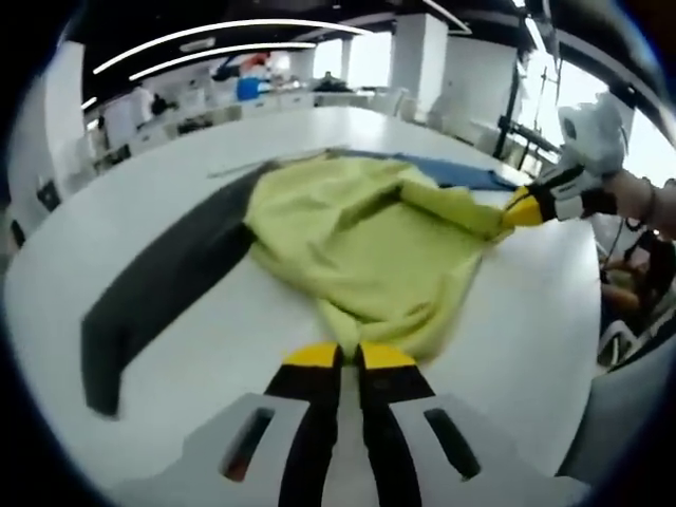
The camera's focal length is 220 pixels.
Is it the spot at pixel <161, 177> or the spot at pixel <469, 83> that's farther from the camera?
the spot at pixel <469, 83>

I want the one farther from the camera, the spot at pixel <451, 271> or the spot at pixel <479, 336>.
the spot at pixel <451, 271>

How far back from the lens is the spot at pixel <470, 148>? In inches, please. A rough figure will do.
23 inches

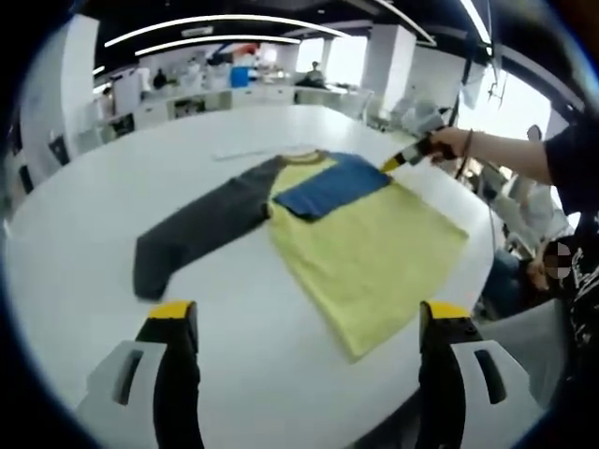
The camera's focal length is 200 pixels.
Is it the spot at pixel <177, 249> or the spot at pixel <255, 325> that's farther from the camera?
the spot at pixel <177, 249>

I want the one farther from the camera, the spot at pixel <220, 265> or the spot at pixel <448, 332>.
the spot at pixel <220, 265>

How far back from the lens is the spot at pixel <270, 185>? In inches, please. A rough figure will do.
15 inches

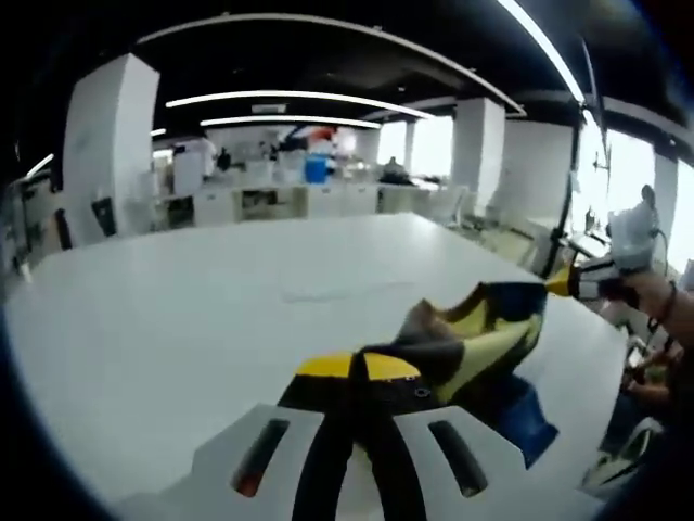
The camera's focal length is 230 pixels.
Is it the spot at pixel <335, 106> or the spot at pixel <506, 417> that's farther from the camera?
the spot at pixel <335, 106>

I want the one farther from the camera, the spot at pixel <195, 286> or the spot at pixel <275, 329>.
the spot at pixel <195, 286>

How far back from the lens is the spot at pixel <175, 366>? In inches, please. A rough figure will do.
9 inches

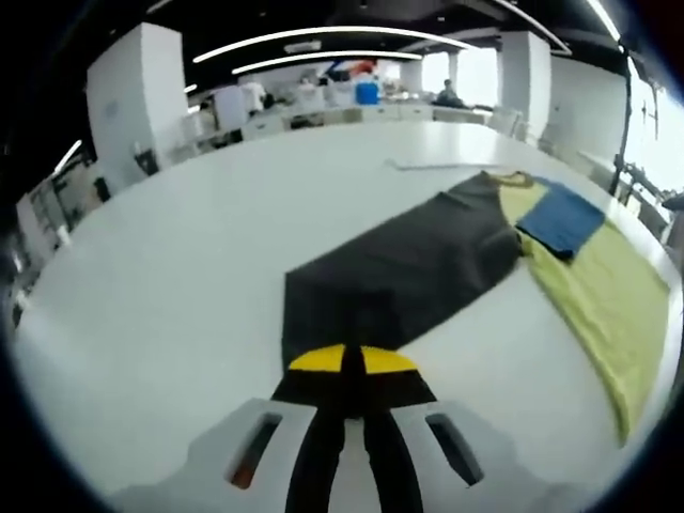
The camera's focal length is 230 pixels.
Is it the spot at pixel <419, 89> or the spot at pixel <228, 172> that's farther from the camera?
the spot at pixel <419, 89>

I want the one farther from the camera, the spot at pixel <182, 362> or the spot at pixel <215, 167>.
the spot at pixel <215, 167>

How far back from the lens is the spot at pixel <476, 77>? In inches, please. A rough figure will do.
133 inches

